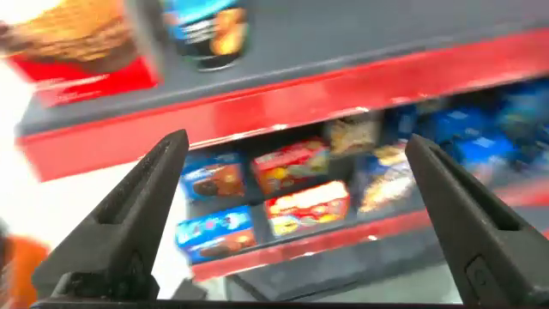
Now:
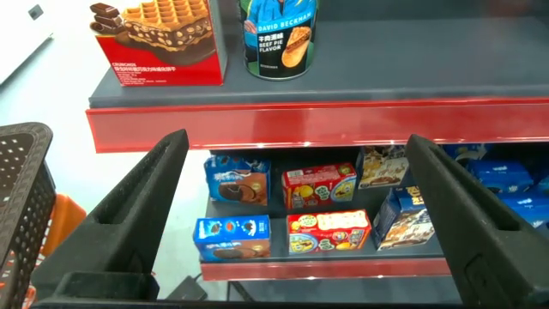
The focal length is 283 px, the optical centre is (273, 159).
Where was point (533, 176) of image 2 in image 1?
[490, 117]
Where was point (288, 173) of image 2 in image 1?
[257, 160]
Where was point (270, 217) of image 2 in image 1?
[249, 206]
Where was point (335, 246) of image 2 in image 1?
[318, 221]
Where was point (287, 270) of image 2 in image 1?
[277, 254]
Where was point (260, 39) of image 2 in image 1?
[188, 29]
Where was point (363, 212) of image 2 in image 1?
[339, 183]
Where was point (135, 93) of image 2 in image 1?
[71, 111]
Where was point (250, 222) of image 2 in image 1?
[229, 216]
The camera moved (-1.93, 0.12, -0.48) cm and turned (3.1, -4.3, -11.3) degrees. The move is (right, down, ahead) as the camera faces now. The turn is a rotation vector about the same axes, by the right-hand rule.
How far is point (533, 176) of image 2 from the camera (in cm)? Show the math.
In image 1: (490, 117)
Lens distortion: small
With the camera's turn undone = (490, 117) rotated by (-3.1, 4.3, 11.3) degrees = (528, 178)
Shift in x = 528 - 533 = -5 px, too small to triangulate
Depth by eye ≈ 55.9 cm
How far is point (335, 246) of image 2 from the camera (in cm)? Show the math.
In image 1: (318, 221)
Lens distortion: small
With the camera's turn undone = (318, 221) rotated by (-3.1, 4.3, 11.3) degrees = (326, 248)
Shift in x = 326 - 335 = -9 px, too small to triangulate
Depth by eye ≈ 52.7 cm
